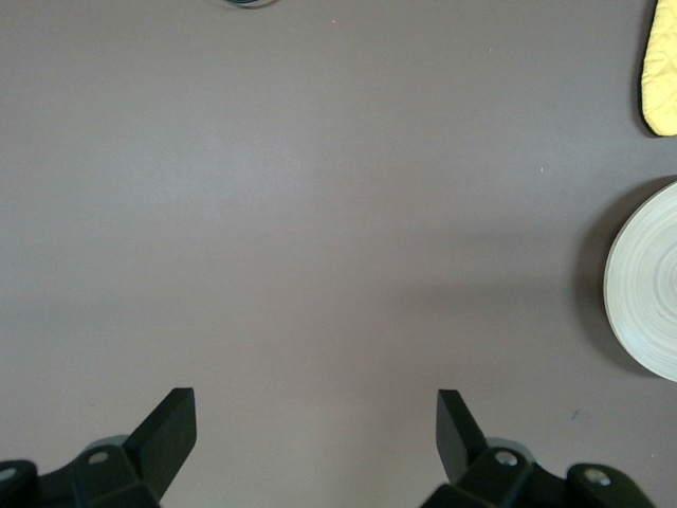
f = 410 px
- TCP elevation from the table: 18 inches
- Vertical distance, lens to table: 24 inches
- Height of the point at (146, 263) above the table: 0 inches
